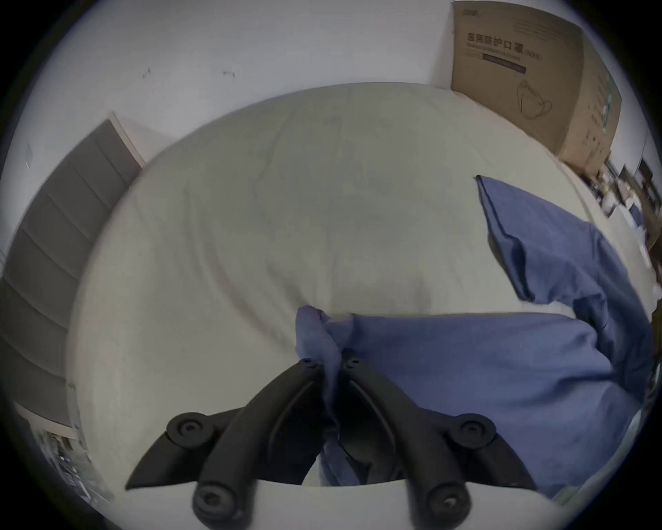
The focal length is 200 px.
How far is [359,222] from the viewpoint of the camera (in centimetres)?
15.8

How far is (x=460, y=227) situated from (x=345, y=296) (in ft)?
0.382

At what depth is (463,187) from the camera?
0.168m

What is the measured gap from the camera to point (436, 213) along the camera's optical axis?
15.4 centimetres

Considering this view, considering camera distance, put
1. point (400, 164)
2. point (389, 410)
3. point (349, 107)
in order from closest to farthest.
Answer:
point (389, 410)
point (400, 164)
point (349, 107)

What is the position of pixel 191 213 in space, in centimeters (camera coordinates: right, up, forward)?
(-18.2, 6.8, 20.8)

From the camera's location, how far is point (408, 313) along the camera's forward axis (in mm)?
117

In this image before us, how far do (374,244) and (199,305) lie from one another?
0.501ft

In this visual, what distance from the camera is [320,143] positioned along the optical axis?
0.801 ft

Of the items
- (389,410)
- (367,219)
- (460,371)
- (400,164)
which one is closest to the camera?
(389,410)

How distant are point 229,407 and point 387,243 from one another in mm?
165

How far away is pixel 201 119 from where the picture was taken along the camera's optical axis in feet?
1.824

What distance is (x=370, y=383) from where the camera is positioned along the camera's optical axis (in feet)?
0.220

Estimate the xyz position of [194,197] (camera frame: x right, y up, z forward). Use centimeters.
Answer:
(-19.6, 9.8, 22.7)

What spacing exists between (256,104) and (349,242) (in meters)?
0.740

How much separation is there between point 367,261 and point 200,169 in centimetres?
34.7

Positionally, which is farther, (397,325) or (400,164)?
(400,164)

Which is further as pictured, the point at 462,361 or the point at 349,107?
the point at 349,107

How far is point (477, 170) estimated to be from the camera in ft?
0.601

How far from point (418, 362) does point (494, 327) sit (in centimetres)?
6.4

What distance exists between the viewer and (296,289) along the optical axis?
13.6cm

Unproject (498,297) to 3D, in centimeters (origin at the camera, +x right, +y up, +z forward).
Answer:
(12.3, -2.4, 10.9)
